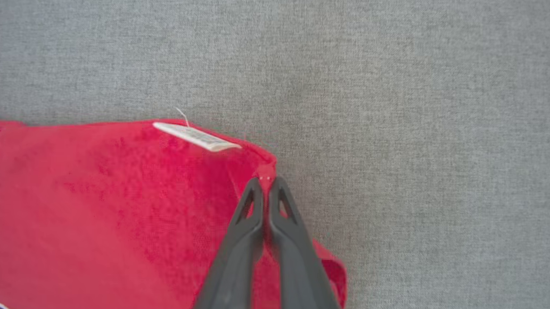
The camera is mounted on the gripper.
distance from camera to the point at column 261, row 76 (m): 0.14
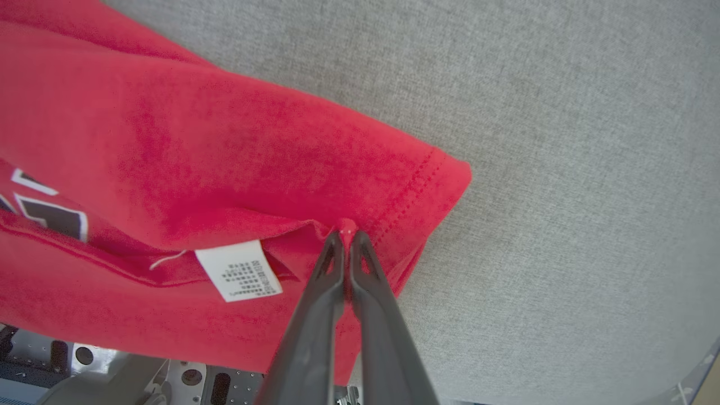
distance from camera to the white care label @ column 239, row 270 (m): 0.11
